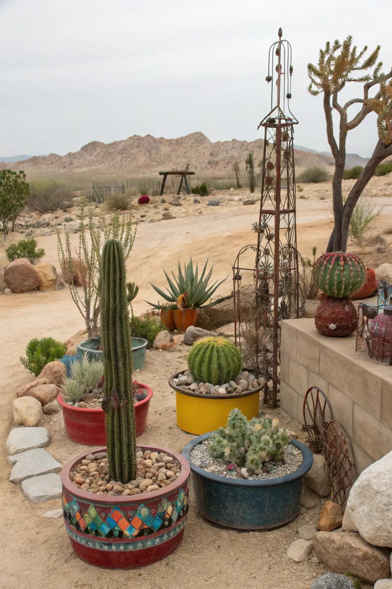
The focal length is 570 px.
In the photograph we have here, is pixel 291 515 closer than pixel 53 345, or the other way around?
pixel 291 515

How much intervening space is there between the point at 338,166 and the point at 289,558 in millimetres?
5269

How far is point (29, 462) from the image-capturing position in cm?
467

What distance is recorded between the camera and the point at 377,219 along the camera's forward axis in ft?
46.4

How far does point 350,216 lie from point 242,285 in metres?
2.25

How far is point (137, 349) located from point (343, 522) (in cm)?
367

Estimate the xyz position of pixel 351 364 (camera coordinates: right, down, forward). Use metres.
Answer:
(1.02, 0.46, 3.73)

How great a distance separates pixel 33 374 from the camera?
268 inches

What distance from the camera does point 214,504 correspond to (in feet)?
11.9

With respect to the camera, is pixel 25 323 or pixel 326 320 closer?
pixel 326 320

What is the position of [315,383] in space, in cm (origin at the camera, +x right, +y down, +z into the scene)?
(92, 69, 440)

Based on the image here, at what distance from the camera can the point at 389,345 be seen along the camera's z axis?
11.8 ft

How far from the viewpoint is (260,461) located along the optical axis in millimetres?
3654

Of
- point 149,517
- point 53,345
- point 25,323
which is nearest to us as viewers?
point 149,517

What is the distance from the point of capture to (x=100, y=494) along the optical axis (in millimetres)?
3307

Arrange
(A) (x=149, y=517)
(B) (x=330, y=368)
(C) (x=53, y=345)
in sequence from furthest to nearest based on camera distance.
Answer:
(C) (x=53, y=345)
(B) (x=330, y=368)
(A) (x=149, y=517)

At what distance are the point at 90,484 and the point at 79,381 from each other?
1863mm

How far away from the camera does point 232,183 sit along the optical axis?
117 ft

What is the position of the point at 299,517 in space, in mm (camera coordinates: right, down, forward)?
(681, 1463, 3748)

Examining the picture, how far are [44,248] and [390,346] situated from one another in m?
15.7

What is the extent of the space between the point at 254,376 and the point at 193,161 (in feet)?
239

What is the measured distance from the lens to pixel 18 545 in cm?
363

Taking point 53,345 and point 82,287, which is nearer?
point 53,345
